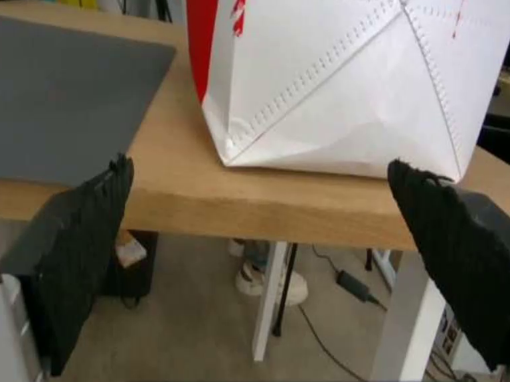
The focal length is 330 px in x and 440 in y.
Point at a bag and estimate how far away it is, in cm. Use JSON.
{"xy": [345, 50], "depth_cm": 20.4}
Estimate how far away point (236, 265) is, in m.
1.411
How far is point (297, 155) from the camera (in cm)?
21.7
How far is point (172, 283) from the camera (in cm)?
125.7
